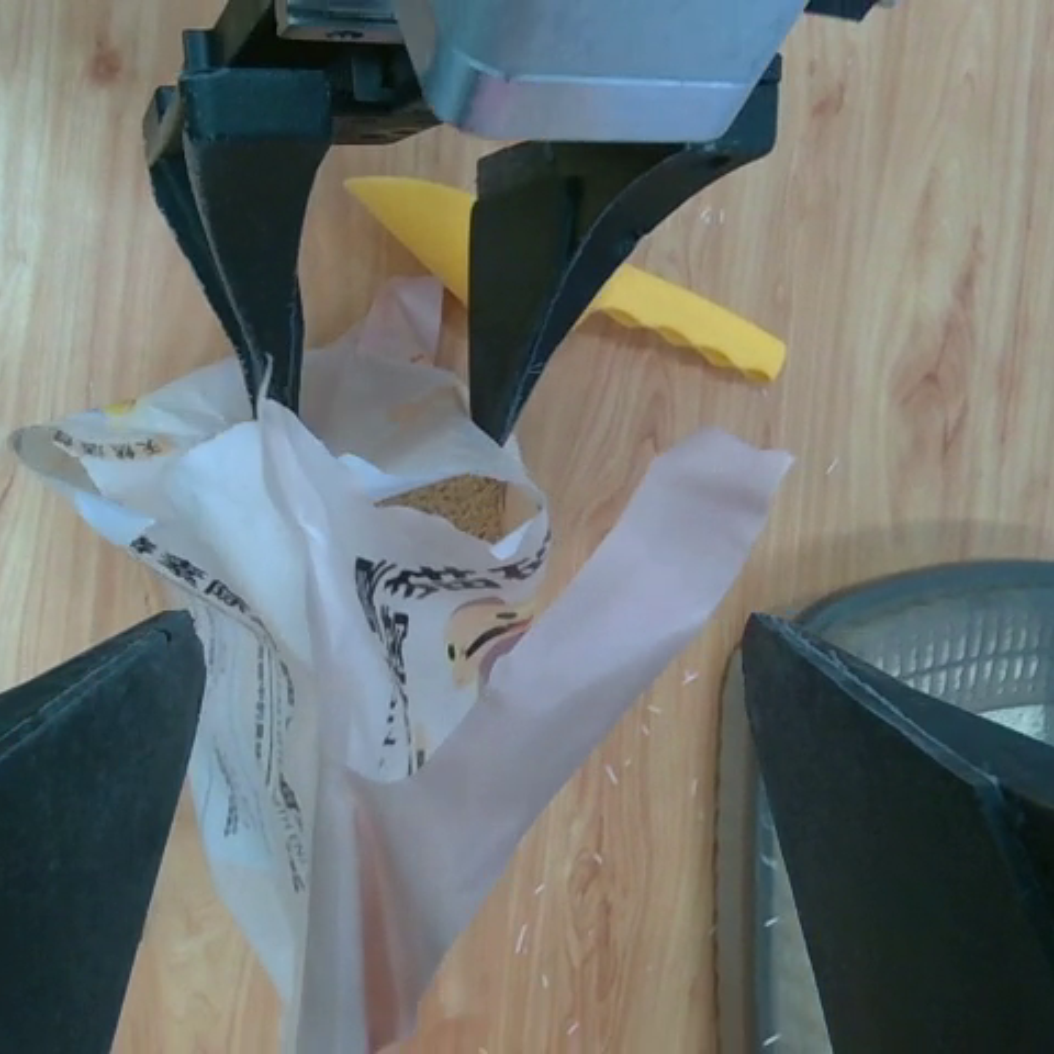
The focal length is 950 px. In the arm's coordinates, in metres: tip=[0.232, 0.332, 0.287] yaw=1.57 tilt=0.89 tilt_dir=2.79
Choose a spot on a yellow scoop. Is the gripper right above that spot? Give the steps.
Yellow scoop: pixel (420, 207)
Where the gripper would land: (226, 530)
Error right in the picture ≈ 0.070 m
Error up in the picture ≈ 0.127 m
Picture right, in the arm's axes = (cos(yaw), sin(yaw)) = (cos(1.57), sin(1.57)) = (0.001, 1.000)
Picture up, in the arm's axes = (-sin(yaw), cos(yaw)) = (-1.000, 0.001)
Move = error right × picture right + error up × picture up = 0.070 × (0.001, 1.000) + 0.127 × (-1.000, 0.001) = (-0.127, 0.070) m
New position = tip + move = (0.232, 0.332) + (-0.127, 0.070) = (0.105, 0.402) m
Length of the move = √((-0.127)² + 0.070²) = 0.145 m
Lined up (within 0.02 m)? 0.145 ≥ 0.02, so no
